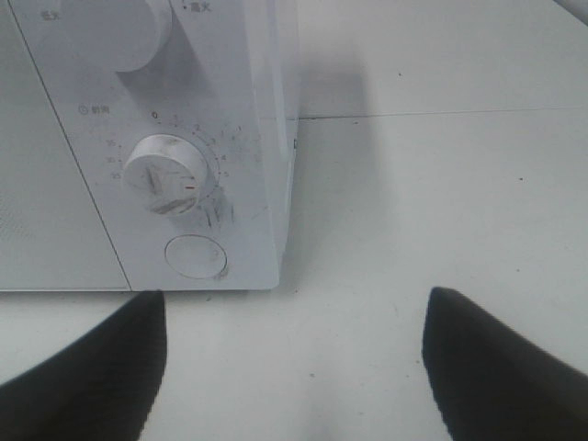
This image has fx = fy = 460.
(1) Is pixel <235, 252> more remote from the camera than pixel <393, 276>? Answer yes or no.
Solution: no
(2) Which sits further from the lens, pixel <572, 330> or pixel <341, 211>?
Solution: Ranking pixel <341, 211> and pixel <572, 330> by depth, the farther comes out as pixel <341, 211>.
(3) Check whether the distance from the camera to pixel <547, 387> is below 20cm. Answer yes or no.
Solution: yes
(4) For the log: distance between pixel <341, 211> and pixel <569, 204> (cm)?
Solution: Taking depth into account, pixel <341, 211> and pixel <569, 204> are 17.5cm apart.
(5) Between pixel <569, 204> and pixel <202, 331>, which is nearer the lens?
Solution: Of pixel <202, 331> and pixel <569, 204>, nearest the camera position is pixel <202, 331>.
(6) If you measured straight from pixel <235, 252> to pixel <547, 387> with a ruler, what would you get (cm)?
Solution: A string stretched from pixel <235, 252> to pixel <547, 387> would measure 20.1cm.
